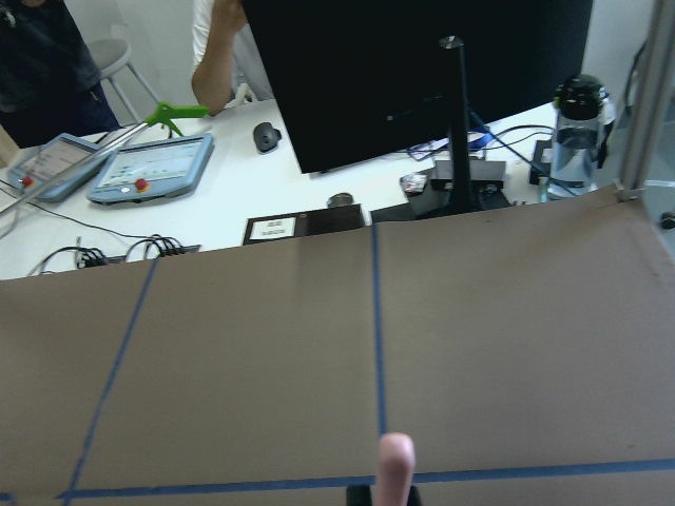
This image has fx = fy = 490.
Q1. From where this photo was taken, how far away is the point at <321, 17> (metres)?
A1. 0.683 meters.

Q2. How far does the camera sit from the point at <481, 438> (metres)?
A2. 0.540 meters.

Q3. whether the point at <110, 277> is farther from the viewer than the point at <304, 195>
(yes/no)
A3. No.

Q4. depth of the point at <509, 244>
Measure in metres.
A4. 0.716 meters.

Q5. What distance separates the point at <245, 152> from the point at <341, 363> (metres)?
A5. 0.747 meters.

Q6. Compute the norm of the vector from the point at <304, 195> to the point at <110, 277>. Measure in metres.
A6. 0.419 meters.

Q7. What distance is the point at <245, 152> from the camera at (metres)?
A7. 1.229 meters.

